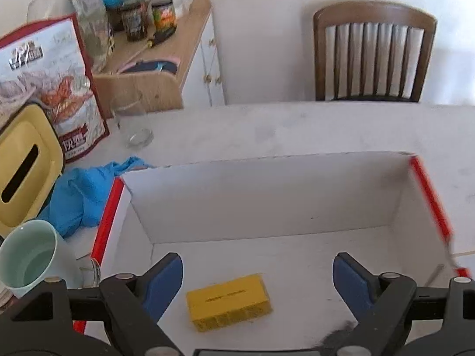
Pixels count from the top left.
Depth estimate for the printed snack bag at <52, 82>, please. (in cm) It's 39.4cm away.
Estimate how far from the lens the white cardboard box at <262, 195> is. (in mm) 313mm.
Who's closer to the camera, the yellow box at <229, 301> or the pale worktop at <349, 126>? It looks like the yellow box is nearer.
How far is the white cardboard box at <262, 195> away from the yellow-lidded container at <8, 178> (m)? Approximately 0.313m.
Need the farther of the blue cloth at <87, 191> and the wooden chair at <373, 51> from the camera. I think the wooden chair.
